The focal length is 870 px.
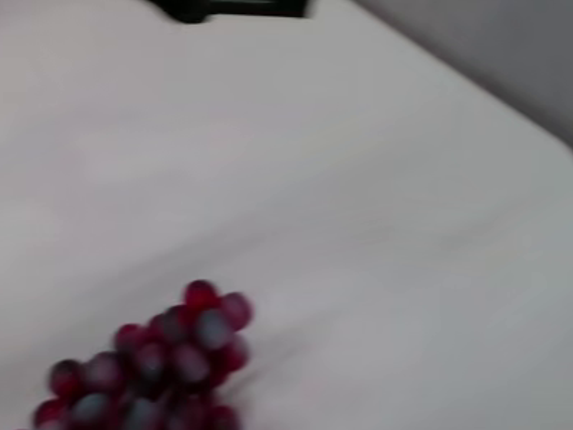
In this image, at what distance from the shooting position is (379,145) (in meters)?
0.61

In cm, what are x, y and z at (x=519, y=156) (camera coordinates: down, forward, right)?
(-4.2, 61.3, 16.5)

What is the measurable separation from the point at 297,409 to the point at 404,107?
0.898 ft

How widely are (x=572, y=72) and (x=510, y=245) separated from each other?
0.487 feet

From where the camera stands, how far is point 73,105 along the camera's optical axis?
615 mm

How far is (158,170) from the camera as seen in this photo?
0.57 meters

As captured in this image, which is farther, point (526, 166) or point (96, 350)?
point (526, 166)

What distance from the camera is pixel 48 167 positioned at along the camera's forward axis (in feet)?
1.86

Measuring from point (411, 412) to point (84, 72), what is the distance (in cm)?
35.2

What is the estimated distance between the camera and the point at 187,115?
616 millimetres

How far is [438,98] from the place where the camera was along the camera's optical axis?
65.2 centimetres

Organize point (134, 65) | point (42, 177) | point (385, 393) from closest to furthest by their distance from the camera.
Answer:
1. point (385, 393)
2. point (42, 177)
3. point (134, 65)

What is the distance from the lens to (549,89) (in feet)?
2.08

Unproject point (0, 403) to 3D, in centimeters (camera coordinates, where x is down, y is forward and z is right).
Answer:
(9.3, 44.3, -14.1)

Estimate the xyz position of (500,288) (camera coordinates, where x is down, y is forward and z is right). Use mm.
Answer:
(44, 523, 129)

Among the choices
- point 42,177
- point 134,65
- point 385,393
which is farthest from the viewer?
point 134,65

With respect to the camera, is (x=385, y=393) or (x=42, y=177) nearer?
(x=385, y=393)

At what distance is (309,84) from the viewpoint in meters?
0.65

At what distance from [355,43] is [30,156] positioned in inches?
10.67

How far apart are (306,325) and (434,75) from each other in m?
0.27

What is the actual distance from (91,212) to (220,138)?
0.11 m

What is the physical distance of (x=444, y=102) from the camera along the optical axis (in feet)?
2.13

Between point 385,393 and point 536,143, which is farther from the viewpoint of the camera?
point 536,143
